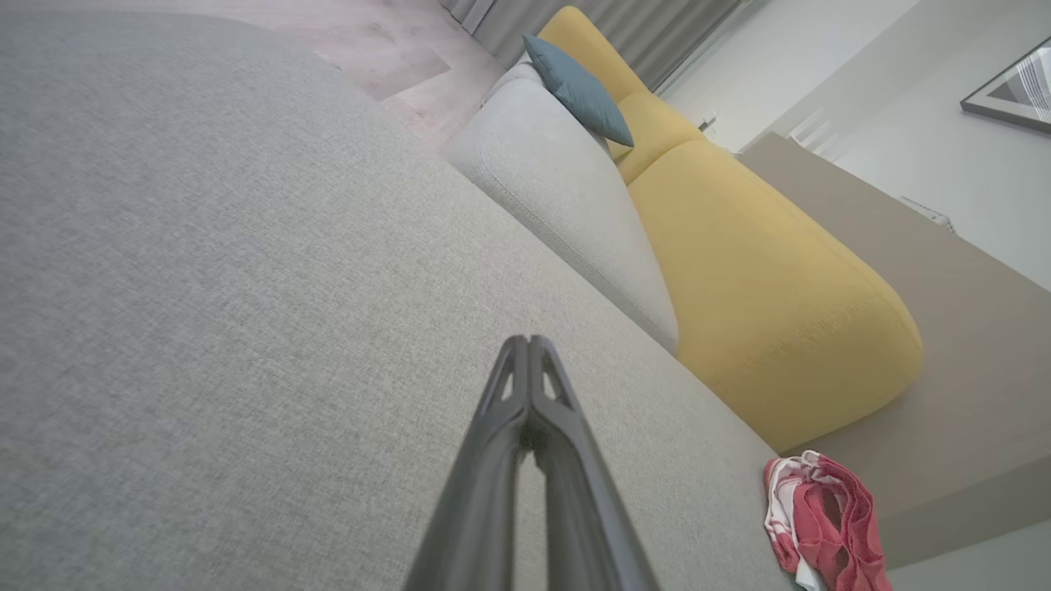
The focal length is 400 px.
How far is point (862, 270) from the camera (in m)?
0.708
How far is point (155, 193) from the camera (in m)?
0.173
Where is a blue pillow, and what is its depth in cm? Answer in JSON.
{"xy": [579, 90], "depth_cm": 155.1}
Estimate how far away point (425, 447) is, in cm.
19.2
